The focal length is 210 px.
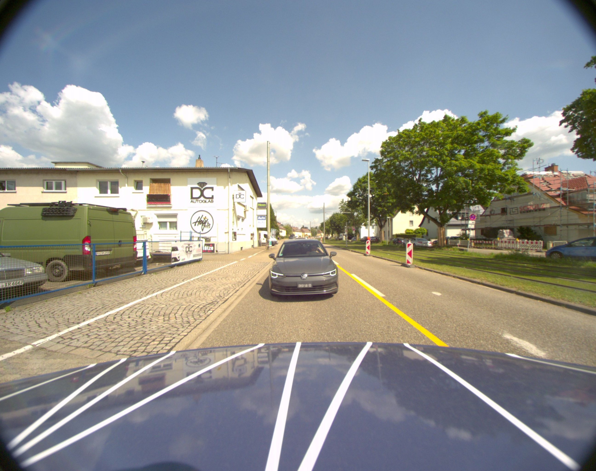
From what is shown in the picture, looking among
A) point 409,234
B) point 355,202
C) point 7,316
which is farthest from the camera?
point 409,234

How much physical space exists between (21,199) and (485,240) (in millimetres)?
52987

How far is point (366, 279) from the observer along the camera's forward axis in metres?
7.77

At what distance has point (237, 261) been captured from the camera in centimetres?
1384

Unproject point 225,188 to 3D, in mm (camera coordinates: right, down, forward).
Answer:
(-6303, -4184, 17822)

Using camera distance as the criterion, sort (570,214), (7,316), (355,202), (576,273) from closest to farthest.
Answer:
(7,316), (576,273), (570,214), (355,202)

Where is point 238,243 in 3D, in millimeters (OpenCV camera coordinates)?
(-5682, 520, 19510)

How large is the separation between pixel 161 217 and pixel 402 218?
58714 millimetres

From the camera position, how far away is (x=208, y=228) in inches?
704

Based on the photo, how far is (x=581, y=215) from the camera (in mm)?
21659

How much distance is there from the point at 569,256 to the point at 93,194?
111 ft

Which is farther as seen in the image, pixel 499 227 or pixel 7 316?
pixel 499 227

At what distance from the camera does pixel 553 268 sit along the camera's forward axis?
10506mm

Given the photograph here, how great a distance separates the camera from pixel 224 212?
58.6ft

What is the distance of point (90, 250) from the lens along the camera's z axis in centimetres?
591

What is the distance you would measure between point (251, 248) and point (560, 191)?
119 feet

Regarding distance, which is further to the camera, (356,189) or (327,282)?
(356,189)

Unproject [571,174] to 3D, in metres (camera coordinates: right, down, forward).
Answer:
(36.34, -8.46, 27.89)

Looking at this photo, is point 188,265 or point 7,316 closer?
point 7,316

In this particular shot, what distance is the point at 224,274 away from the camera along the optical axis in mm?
8908

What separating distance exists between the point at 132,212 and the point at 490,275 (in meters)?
24.3

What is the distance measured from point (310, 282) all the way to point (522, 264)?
14.6 meters

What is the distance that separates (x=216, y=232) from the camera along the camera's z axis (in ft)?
58.7
